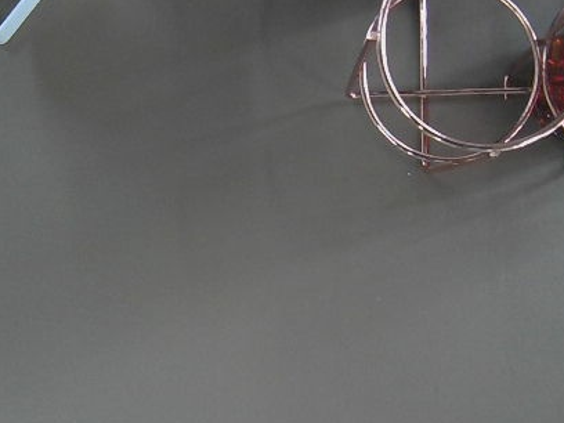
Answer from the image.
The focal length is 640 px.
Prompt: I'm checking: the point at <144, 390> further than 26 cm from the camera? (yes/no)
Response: yes

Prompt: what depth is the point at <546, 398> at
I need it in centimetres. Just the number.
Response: 36.5

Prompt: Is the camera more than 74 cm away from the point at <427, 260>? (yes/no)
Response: no

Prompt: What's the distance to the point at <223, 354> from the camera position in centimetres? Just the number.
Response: 36.5

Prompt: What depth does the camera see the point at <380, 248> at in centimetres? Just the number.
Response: 36.7

